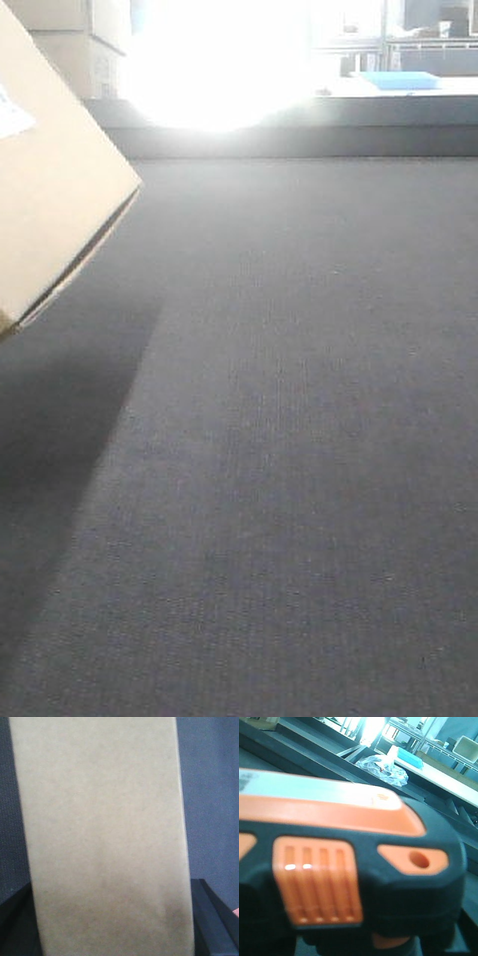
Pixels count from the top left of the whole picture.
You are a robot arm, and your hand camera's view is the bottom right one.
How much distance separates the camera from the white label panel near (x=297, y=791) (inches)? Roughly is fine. 3
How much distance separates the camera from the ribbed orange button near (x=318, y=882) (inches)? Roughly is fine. 2
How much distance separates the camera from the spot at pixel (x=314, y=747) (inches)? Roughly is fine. 38
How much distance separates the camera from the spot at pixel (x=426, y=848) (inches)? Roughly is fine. 3
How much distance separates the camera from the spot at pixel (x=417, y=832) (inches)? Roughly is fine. 3
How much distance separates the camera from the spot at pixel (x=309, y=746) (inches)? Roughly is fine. 38
